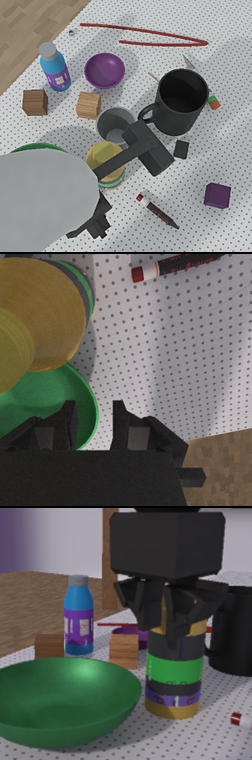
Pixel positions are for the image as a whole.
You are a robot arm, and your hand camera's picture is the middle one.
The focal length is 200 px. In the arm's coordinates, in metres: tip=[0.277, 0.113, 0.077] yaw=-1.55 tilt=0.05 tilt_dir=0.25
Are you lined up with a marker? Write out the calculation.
Marker: at (170, 265)
Spot straight below the gripper: (101, 354)
Offset right in the picture ≈ 0.063 m
Offset up in the picture ≈ 0.088 m
Picture right, in the arm's axes = (cos(yaw), sin(yaw)) = (cos(-1.55), sin(-1.55)) = (0.021, -1.000)
Picture up, in the arm's axes = (-sin(yaw), cos(yaw)) = (1.000, 0.021)
Move = offset right · picture right + offset up · picture up = 0.063 · (0.021, -1.000) + 0.088 · (1.000, 0.021) = (0.089, -0.061) m
Target = tip + move = (0.277, 0.113) + (0.089, -0.061) = (0.366, 0.052) m
Distance to move = √(0.089² + (-0.061)²) = 0.108 m
Lined up (within 0.02 m)? 0.108 ≥ 0.02, so no
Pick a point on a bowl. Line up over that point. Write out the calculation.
Bowl: at (27, 403)
Spot straight below the gripper: (101, 354)
Offset right in the picture ≈ -0.099 m
Offset up in the picture ≈ -0.069 m
Picture right, in the arm's axes = (cos(yaw), sin(yaw)) = (cos(-1.55), sin(-1.55)) = (0.021, -1.000)
Picture up, in the arm's axes = (-sin(yaw), cos(yaw)) = (1.000, 0.021)
Move = offset right · picture right + offset up · picture up = -0.099 · (0.021, -1.000) + (-0.069) · (1.000, 0.021) = (-0.071, 0.098) m
Target = tip + move = (0.277, 0.113) + (-0.071, 0.098) = (0.206, 0.211) m
Distance to move = √((-0.071)² + 0.098²) = 0.121 m
Already lined up (within 0.02 m)? 0.121 ≥ 0.02, so no
